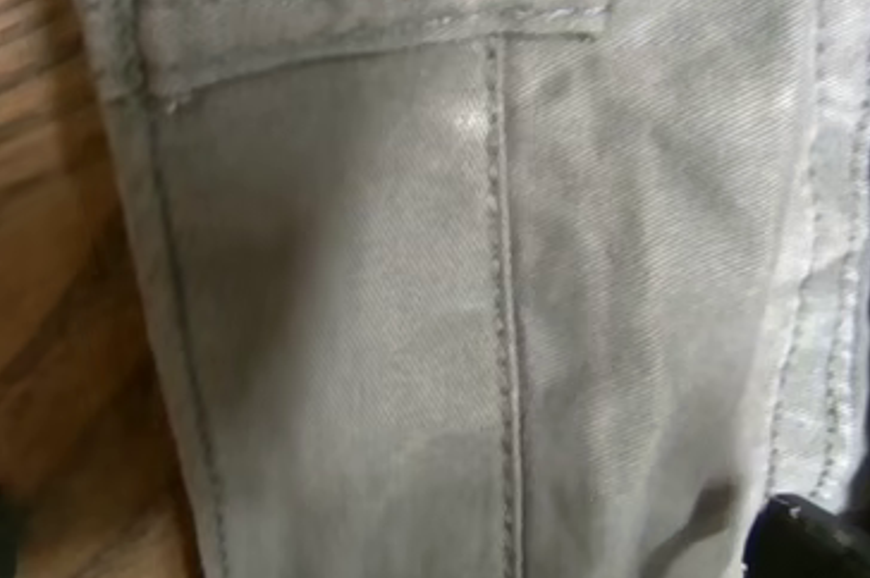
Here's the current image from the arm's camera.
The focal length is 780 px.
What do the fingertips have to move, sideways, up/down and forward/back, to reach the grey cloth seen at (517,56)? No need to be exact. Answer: You'd move 1 in to the right, 2 in up and 1 in forward.
